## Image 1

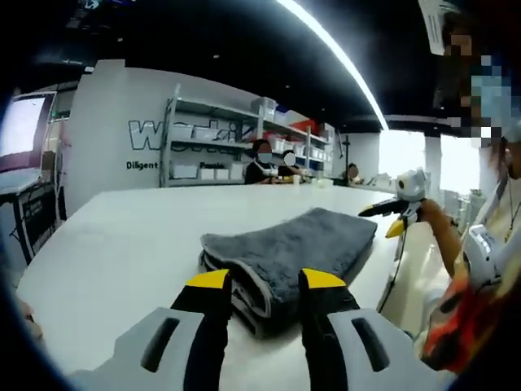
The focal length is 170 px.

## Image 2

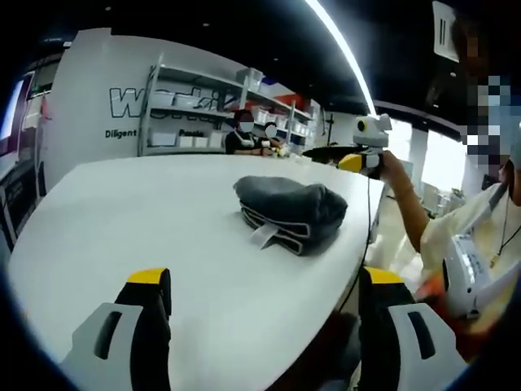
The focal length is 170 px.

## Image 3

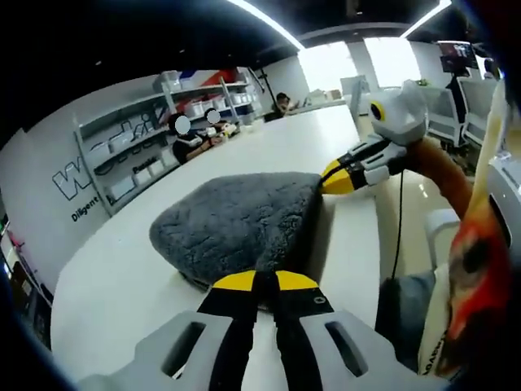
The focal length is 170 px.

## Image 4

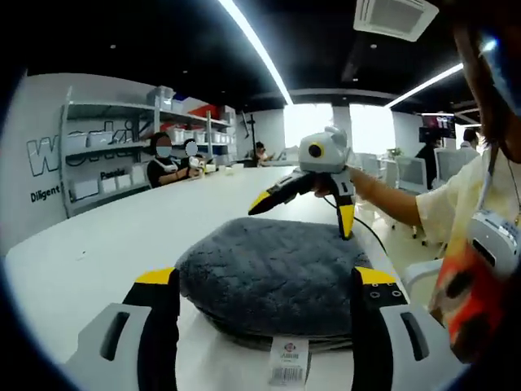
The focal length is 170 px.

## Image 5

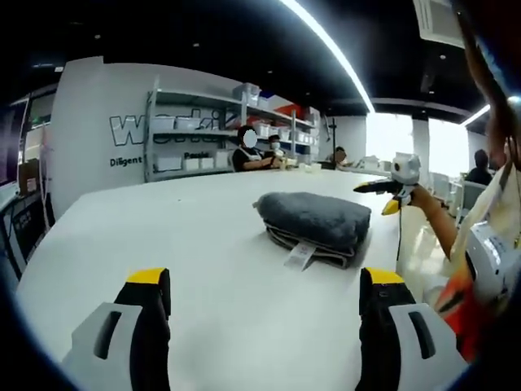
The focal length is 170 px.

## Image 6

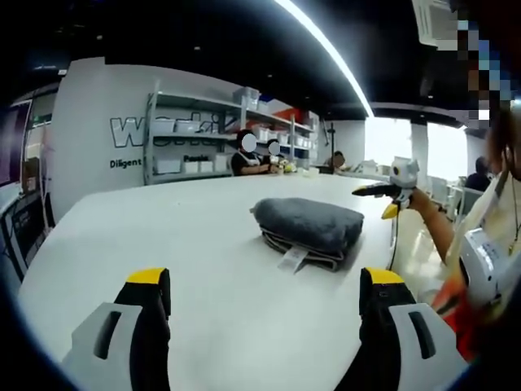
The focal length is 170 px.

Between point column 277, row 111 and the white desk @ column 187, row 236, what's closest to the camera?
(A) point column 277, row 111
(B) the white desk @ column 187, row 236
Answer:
(B)
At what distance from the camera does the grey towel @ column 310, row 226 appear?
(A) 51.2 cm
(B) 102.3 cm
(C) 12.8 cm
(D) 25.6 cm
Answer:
(D)
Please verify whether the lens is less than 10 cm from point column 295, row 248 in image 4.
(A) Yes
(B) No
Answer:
(B)
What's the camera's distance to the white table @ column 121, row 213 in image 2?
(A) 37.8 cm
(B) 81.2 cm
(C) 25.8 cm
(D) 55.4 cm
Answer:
(C)
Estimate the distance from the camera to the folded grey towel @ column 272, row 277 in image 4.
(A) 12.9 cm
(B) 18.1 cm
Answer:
(A)
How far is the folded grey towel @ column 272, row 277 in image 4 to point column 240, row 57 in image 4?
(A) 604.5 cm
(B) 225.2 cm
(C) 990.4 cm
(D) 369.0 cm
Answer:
(D)
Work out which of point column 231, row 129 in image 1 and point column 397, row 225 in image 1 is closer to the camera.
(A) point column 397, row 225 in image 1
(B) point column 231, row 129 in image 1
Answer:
(A)
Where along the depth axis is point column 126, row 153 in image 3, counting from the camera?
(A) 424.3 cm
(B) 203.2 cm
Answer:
(B)
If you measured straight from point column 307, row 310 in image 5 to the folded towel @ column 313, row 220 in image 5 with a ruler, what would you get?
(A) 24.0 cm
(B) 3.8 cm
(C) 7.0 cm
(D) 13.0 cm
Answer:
(D)
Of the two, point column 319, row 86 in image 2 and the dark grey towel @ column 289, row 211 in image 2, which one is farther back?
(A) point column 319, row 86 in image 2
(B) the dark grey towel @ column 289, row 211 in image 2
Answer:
(A)
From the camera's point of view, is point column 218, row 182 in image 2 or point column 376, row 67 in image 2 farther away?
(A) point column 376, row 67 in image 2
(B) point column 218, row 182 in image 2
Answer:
(A)
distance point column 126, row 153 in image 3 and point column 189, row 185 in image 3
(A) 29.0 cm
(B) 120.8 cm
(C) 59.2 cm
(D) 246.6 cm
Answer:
(D)
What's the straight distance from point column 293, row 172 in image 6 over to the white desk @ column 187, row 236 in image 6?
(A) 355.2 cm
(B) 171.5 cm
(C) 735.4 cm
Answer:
(B)
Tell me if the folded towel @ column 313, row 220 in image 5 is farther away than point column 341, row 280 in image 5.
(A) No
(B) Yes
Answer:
(B)
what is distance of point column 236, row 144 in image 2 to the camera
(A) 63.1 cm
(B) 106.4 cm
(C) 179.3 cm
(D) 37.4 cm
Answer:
(C)
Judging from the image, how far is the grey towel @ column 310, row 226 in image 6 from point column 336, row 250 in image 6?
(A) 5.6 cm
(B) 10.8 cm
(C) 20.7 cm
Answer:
(A)
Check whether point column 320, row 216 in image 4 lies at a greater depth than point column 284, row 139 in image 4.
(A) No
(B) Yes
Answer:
(A)
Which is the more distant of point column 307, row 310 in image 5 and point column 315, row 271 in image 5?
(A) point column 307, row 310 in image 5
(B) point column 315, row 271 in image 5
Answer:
(B)
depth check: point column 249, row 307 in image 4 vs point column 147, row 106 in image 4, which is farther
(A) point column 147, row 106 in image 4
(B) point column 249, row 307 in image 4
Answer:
(A)
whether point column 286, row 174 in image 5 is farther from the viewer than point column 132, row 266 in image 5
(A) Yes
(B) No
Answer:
(A)
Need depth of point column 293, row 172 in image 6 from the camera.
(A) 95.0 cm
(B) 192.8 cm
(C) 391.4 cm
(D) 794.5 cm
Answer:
(B)
